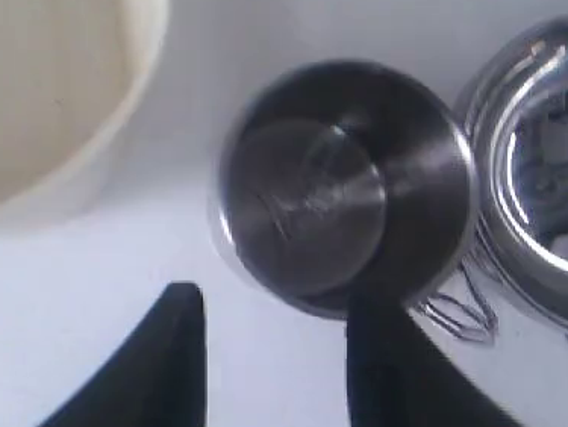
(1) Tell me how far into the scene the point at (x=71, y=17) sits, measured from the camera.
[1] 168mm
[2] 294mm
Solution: [2]
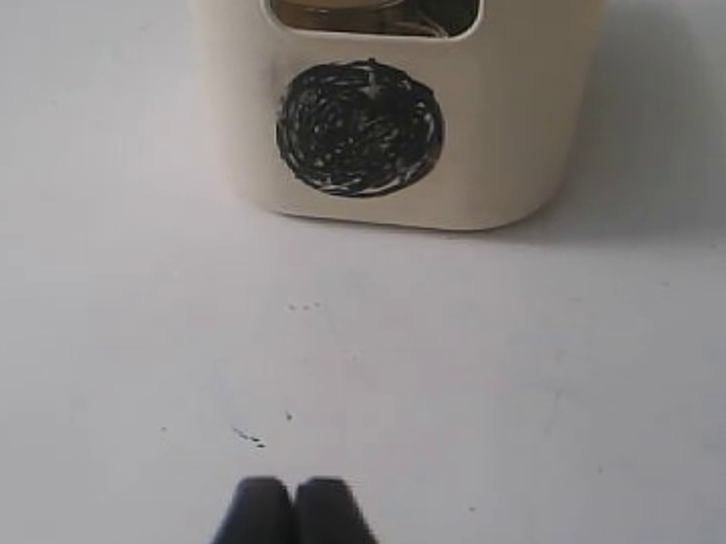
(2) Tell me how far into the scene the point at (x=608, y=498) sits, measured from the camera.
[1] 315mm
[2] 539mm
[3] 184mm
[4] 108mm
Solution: [1]
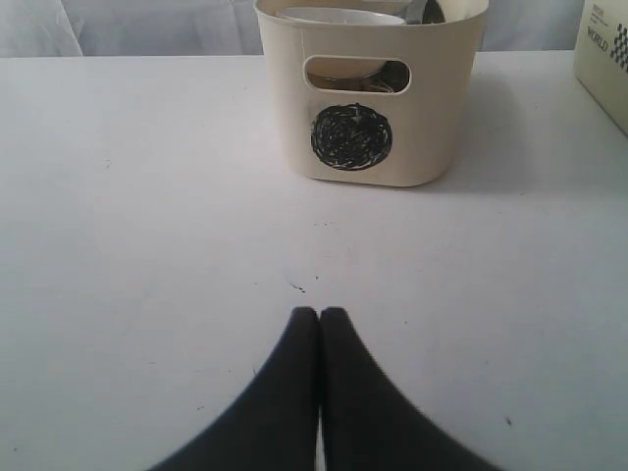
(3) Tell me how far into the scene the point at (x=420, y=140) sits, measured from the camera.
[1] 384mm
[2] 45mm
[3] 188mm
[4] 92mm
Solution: [1]
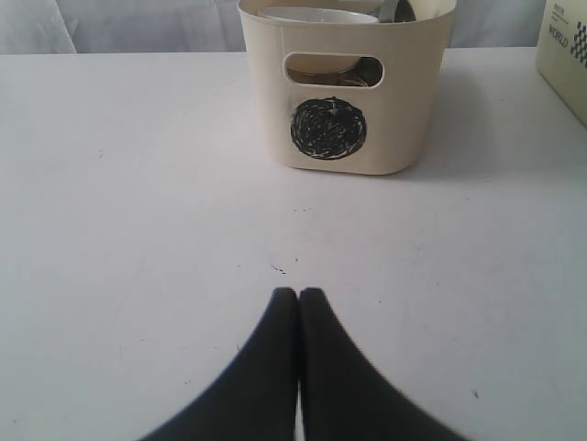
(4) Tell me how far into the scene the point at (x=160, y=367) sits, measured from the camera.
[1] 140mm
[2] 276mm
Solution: [2]
